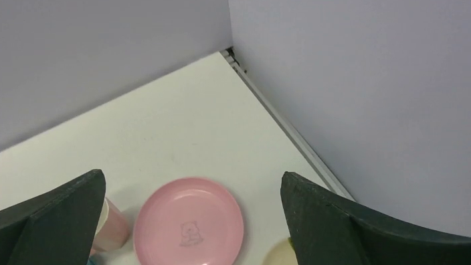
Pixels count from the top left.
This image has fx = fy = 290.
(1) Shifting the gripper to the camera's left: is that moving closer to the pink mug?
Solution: Yes
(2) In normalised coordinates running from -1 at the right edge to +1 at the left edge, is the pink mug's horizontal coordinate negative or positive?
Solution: Positive
